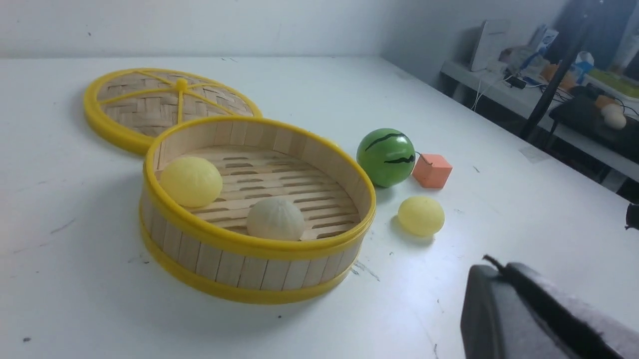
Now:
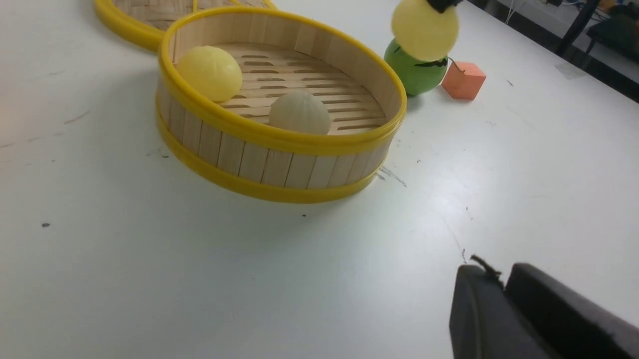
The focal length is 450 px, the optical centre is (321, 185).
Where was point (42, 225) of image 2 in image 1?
[23, 340]
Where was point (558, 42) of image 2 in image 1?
[523, 123]
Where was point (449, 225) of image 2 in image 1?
[421, 320]
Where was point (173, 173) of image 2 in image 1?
[153, 279]
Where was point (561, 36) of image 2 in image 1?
[526, 117]
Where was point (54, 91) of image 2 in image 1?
[42, 201]
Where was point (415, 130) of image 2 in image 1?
[387, 221]
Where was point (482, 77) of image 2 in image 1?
[449, 168]
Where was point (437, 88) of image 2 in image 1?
[408, 178]
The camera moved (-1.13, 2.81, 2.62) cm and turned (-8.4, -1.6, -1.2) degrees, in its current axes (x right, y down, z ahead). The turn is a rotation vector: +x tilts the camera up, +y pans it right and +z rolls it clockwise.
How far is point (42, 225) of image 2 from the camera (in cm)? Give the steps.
In image 1: (23, 340)
Lens distortion: small
With the camera's turn undone = (23, 340) rotated by (8.4, 1.6, 1.2) degrees = (49, 262)
Disparity in y = 262 - 225 = 37 px
Pixels from centre = 262 - 185 = 77 px
Depth = (focal length * move down - pixels from centre * move ahead) / disparity = (450 * 2.81 - 77 * 2.62) / 37 = (1264.5 - 201.74) / 37 = 1062.76 / 37 = 28.7 cm
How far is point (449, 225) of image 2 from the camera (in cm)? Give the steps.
In image 1: (421, 320)
Lens distortion: small
With the camera's turn undone = (421, 320) rotated by (8.4, 1.6, 1.2) degrees = (429, 253)
Disparity in y = 253 - 225 = 28 px
Pixels from centre = 253 - 185 = 68 px
Depth = (focal length * move down - pixels from centre * move ahead) / disparity = (450 * 2.81 - 68 * 2.62) / 28 = (1264.5 - 178.16) / 28 = 1086.34 / 28 = 38.8 cm
